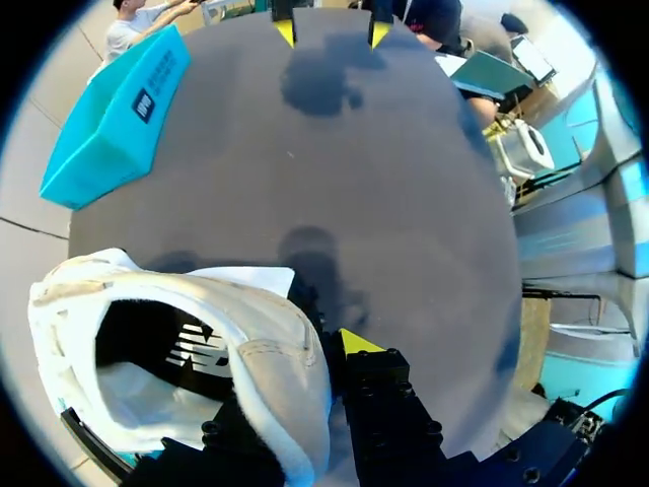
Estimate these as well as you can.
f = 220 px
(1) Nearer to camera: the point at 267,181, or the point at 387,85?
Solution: The point at 267,181.
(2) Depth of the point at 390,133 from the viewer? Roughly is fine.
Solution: 291 millimetres.
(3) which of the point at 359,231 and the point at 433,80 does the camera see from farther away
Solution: The point at 433,80.
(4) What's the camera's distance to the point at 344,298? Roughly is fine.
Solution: 256 millimetres.
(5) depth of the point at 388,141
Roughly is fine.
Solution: 289 millimetres.
